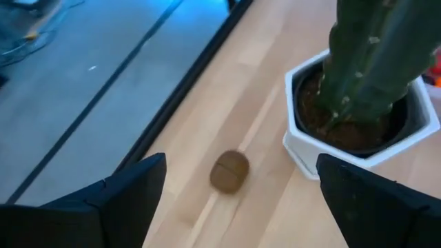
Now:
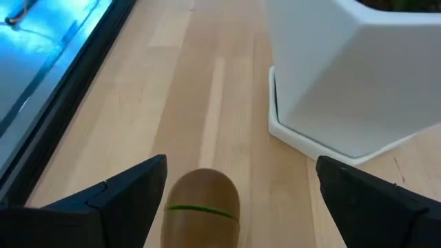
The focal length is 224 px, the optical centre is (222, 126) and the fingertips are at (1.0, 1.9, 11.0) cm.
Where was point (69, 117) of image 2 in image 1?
[178, 103]
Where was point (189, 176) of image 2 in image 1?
[228, 154]
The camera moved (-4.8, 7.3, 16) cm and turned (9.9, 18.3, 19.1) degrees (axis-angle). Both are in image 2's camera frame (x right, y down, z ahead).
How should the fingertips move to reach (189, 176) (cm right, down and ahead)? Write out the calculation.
In image 1: (228, 154)
Lens distortion: small, but the parallax is too slight for a reliable depth
Depth: about 15.2 cm
Right of the camera = (x - centre x) * depth / focal length = (189 - 222) * 15.2 / 224 = -2.2 cm
Down from the camera = (y - centre y) * depth / focal length = (176 - 126) * 15.2 / 224 = 3.4 cm
Offset = (right, down, depth) - fingertips = (-2.2, 3.4, 15.2) - (1.0, 1.9, 11.0) = (-3.2, 1.5, 4.2) cm
Would the fingertips close on that exact spot? no
